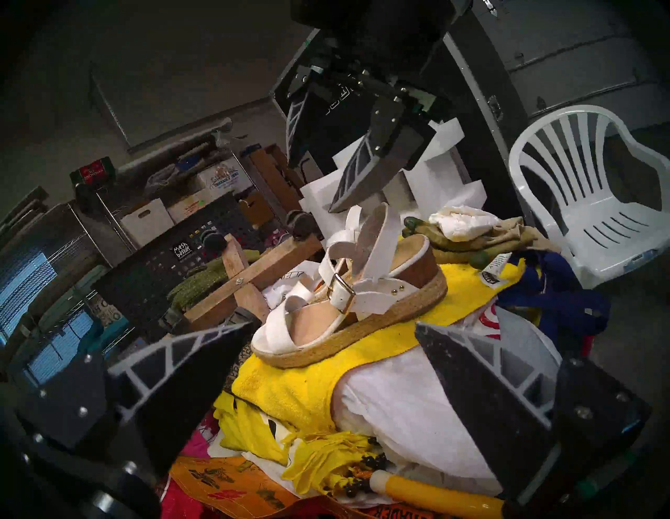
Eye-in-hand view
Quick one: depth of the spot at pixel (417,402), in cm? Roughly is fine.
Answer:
Somewhere near 18 cm.
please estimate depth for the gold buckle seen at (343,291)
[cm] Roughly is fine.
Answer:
The depth is 20 cm.
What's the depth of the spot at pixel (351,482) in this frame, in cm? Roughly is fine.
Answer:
Depth: 18 cm.
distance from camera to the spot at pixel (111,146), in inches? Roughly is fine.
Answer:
The camera is 76 in from the spot at pixel (111,146).
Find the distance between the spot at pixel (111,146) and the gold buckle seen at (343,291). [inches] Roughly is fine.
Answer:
About 112 in, straight-line.
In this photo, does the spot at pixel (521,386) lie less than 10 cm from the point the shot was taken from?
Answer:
Yep
